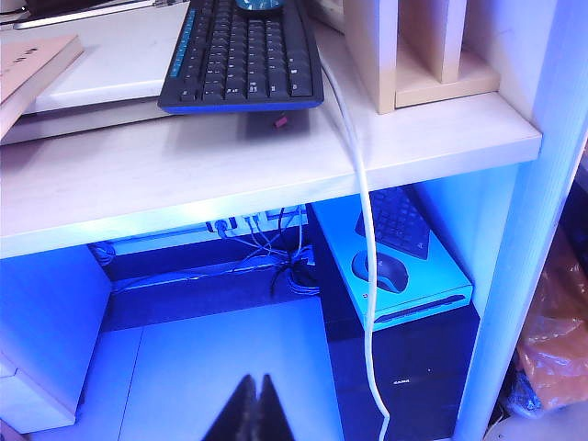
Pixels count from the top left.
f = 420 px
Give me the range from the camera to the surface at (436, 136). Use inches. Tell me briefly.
The surface at (436, 136) lies at roughly 15.1 inches from the camera.
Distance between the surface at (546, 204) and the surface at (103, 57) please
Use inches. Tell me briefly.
From the surface at (546, 204) to the surface at (103, 57) it is 19.9 inches.
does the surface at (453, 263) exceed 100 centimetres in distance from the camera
No.
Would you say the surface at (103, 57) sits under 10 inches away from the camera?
No.
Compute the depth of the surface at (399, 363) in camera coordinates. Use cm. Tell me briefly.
The camera is separated from the surface at (399, 363) by 64.3 centimetres.
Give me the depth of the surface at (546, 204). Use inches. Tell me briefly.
The z-distance from the camera to the surface at (546, 204) is 15.0 inches.
